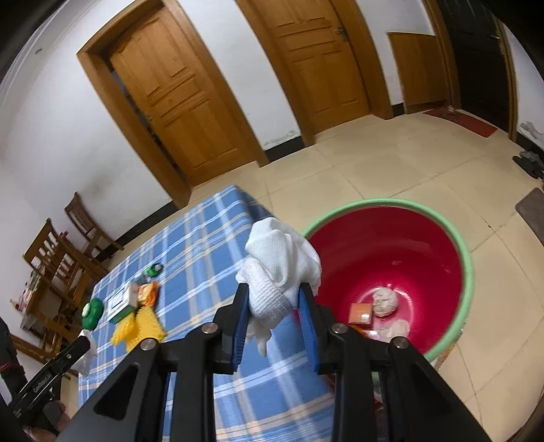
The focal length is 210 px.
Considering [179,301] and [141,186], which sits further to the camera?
[141,186]

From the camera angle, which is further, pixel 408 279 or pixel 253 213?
pixel 253 213

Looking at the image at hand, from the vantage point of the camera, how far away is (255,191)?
1547mm

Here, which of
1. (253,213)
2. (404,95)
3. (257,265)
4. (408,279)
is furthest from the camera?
(404,95)

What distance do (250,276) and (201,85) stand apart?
192.2 centimetres

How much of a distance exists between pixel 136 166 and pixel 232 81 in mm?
1128

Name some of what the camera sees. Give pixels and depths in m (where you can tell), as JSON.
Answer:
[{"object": "red basin", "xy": [452, 258]}, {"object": "crumpled white paper towel", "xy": [282, 265], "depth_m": 0.112}]

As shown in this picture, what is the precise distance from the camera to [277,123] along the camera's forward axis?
1554mm

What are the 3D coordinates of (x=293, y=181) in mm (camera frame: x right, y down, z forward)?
(146, -384, 1426)

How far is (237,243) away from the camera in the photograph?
1.033 ft

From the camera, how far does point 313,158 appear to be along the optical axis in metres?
1.542

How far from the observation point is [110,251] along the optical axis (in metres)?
2.073

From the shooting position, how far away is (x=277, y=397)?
14.6 cm

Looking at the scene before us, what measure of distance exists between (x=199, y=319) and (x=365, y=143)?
1.666 meters

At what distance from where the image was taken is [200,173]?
203.6 centimetres

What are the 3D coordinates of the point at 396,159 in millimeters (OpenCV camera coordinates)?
(831, -516, 1154)

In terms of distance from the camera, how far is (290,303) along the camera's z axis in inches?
4.34

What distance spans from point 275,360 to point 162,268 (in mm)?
292
